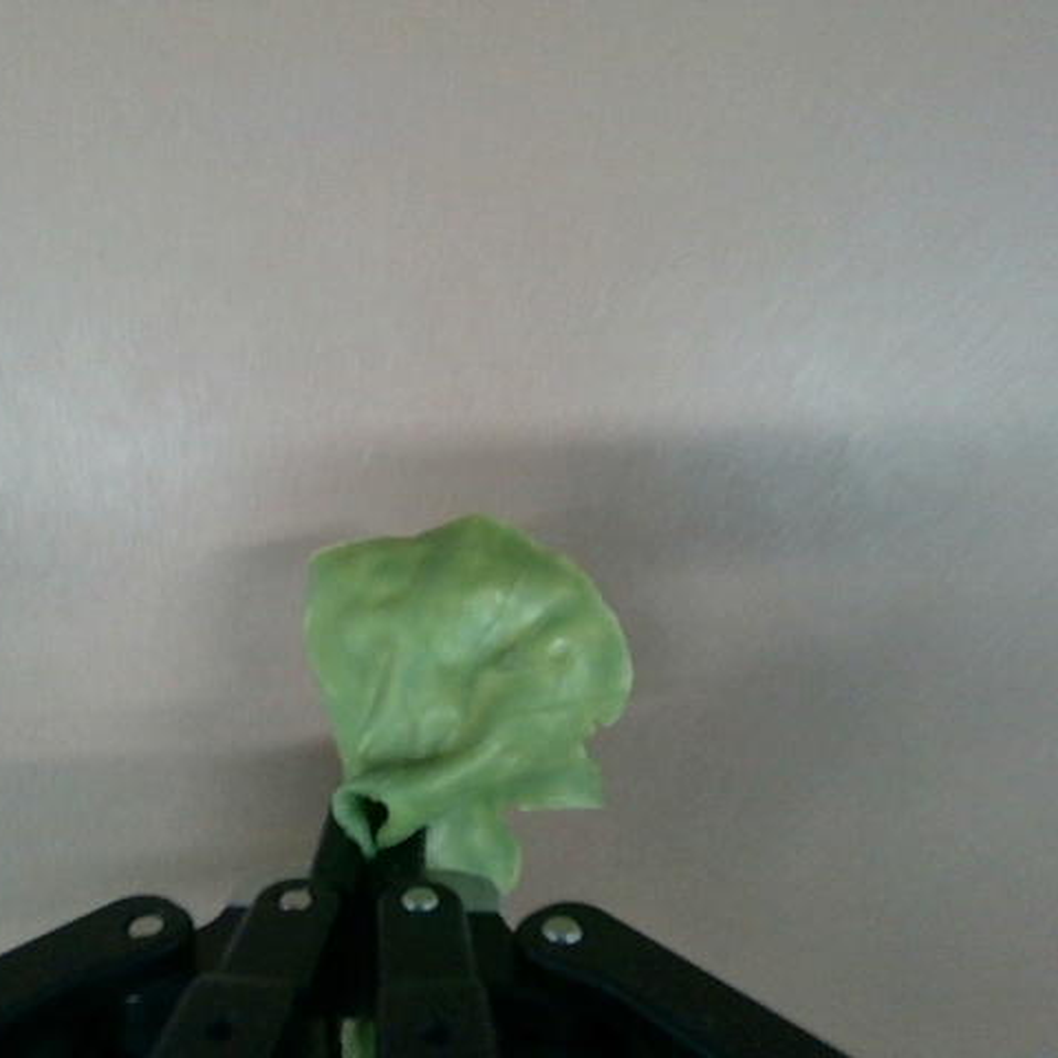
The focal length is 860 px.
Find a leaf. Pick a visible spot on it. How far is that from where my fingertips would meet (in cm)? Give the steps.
Where the fingertips would meet: pixel (378, 861), depth ≈ 16.4 cm
Leaf: pixel (468, 691), depth ≈ 13.1 cm
Forward = object depth - fingertip depth = 13.1 - 16.4 = -3.3 cm
Right of the fingertips ≈ 1.6 cm
Down from the fingertips ≈ -3.9 cm
Total distance = √(forward² + right² + down²) = √((-3.3)² + 1.6² + (-3.9)²) = 5.4 cm
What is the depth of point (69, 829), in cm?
19.3
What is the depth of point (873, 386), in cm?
19.8
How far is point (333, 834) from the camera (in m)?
0.141
